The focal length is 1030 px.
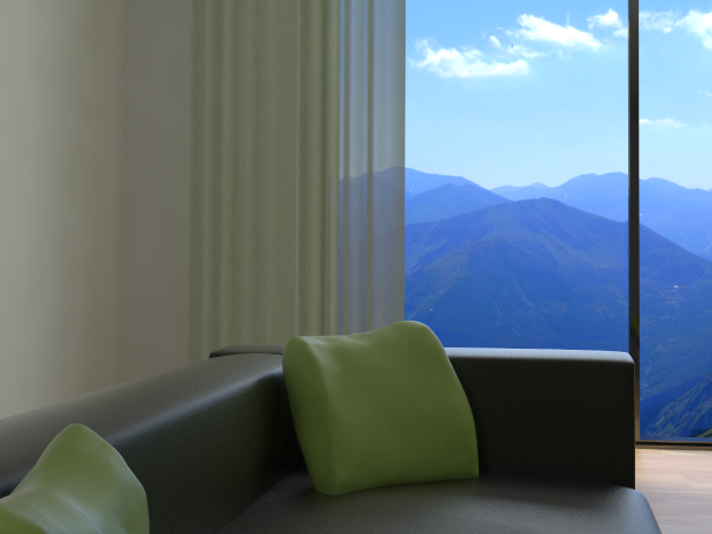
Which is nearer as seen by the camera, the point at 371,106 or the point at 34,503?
the point at 34,503

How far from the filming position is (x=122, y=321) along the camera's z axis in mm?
5049

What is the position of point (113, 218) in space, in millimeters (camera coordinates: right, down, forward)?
(-1136, -230, 4956)

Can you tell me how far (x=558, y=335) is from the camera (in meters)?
10.7

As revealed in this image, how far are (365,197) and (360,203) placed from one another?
0.11 ft

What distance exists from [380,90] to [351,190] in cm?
47

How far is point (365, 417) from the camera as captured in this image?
2.16 metres

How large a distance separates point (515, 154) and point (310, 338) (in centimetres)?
878

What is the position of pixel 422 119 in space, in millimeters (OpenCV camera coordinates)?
(696, -1545, 10758)

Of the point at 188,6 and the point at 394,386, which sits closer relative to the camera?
the point at 394,386

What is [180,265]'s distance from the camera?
4.99 m

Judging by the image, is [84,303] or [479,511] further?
[84,303]

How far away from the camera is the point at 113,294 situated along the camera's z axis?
497 cm

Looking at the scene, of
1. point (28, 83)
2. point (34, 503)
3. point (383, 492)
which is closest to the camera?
point (34, 503)

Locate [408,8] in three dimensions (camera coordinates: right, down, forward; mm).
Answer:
(549, -2708, 10736)

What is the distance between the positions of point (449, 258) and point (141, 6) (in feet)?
20.4

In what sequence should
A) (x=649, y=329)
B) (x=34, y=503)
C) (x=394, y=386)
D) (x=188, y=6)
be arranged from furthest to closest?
(x=649, y=329) > (x=188, y=6) > (x=394, y=386) > (x=34, y=503)

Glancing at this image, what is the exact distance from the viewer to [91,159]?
4.72 metres

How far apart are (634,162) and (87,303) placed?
2534mm

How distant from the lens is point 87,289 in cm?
471

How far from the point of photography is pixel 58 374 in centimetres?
446

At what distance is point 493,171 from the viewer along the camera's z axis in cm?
1076

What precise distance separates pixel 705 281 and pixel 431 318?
2.85 metres
